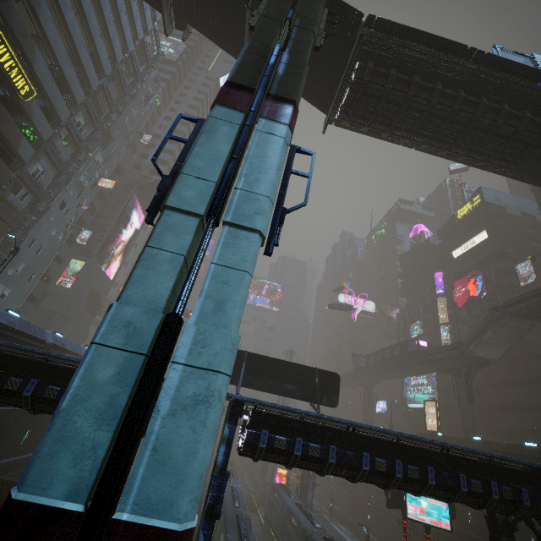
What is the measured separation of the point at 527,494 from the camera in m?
10.7

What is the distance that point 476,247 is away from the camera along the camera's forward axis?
158 ft

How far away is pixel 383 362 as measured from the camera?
162 feet

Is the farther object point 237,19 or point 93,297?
point 93,297

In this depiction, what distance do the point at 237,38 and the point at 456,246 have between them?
5345 centimetres

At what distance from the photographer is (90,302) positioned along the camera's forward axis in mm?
42812

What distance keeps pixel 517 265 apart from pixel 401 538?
141 feet

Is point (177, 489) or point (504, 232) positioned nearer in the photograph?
point (177, 489)

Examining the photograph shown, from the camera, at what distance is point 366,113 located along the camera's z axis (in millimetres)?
15727

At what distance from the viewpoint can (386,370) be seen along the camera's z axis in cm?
4853

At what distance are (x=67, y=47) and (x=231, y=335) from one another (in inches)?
1430

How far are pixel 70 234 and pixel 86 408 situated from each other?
45137 mm

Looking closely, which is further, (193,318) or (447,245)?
(447,245)

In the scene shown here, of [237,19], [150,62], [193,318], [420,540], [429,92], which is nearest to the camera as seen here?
[193,318]

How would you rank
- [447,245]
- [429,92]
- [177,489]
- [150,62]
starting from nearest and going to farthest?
1. [177,489]
2. [429,92]
3. [150,62]
4. [447,245]

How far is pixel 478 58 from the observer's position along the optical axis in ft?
46.5

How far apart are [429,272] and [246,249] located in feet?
212

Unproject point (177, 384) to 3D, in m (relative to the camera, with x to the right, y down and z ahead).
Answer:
(-1.32, 1.63, 3.87)

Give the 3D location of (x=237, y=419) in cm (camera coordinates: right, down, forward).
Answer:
(-127, 566, 1026)

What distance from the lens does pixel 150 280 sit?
14.9 feet

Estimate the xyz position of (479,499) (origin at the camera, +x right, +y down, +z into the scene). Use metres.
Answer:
(8.27, 9.04, 10.70)

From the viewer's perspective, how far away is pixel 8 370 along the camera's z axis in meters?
9.97

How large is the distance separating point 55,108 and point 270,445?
34.1 metres
